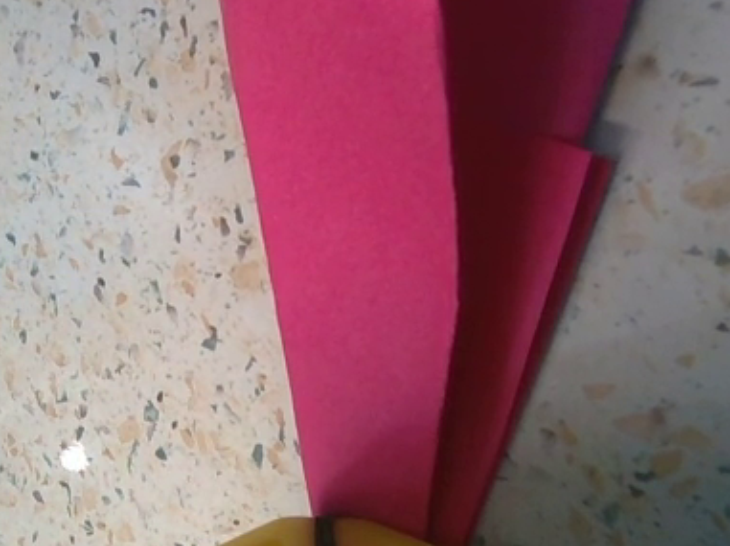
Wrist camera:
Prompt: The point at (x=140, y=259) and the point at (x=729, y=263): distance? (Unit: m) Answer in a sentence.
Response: From the point at (x=140, y=259) to the point at (x=729, y=263) it is 0.078 metres.

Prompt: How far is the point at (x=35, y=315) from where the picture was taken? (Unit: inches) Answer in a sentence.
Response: Looking through the camera, the point at (x=35, y=315) is about 4.9 inches away.

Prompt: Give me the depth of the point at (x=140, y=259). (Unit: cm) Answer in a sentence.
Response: Relative to the camera, the point at (x=140, y=259) sits at a depth of 11.0 centimetres.

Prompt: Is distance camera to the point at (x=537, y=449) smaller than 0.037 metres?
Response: no

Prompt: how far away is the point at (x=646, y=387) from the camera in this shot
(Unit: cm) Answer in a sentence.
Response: In this image, the depth of the point at (x=646, y=387) is roughly 7.4 centimetres.

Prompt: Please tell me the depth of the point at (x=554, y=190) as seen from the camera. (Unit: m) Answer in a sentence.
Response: The point at (x=554, y=190) lies at roughly 0.074 metres from the camera.

